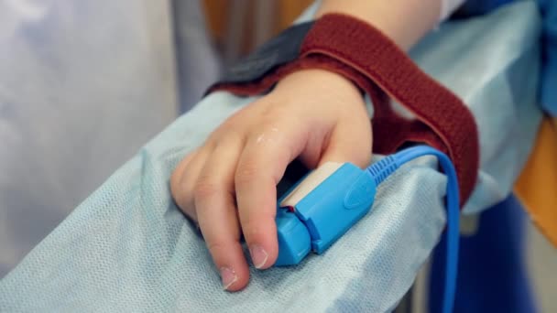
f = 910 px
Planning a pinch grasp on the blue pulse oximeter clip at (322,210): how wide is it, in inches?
1 in
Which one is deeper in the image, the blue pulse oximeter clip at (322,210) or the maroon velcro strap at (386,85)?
The maroon velcro strap
